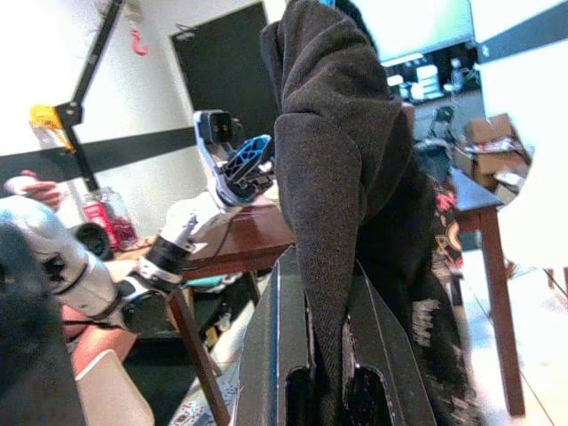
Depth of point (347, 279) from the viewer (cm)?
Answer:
It's 7.4 cm away.
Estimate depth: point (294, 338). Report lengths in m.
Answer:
About 0.066 m.
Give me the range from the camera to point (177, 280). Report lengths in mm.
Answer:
Somewhere near 499 mm.
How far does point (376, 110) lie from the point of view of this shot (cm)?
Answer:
About 10.4 cm from the camera.
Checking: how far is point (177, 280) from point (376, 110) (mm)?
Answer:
Roughly 451 mm.
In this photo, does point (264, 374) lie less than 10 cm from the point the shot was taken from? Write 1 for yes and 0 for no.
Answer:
1
